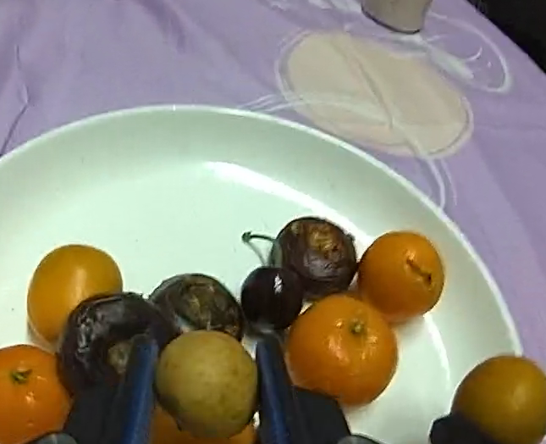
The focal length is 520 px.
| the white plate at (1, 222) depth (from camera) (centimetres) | 19.7 |
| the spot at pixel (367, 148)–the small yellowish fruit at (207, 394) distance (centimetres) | 25.3 |
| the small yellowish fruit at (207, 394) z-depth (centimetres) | 10.3 |
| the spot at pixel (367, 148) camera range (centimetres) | 33.0 |
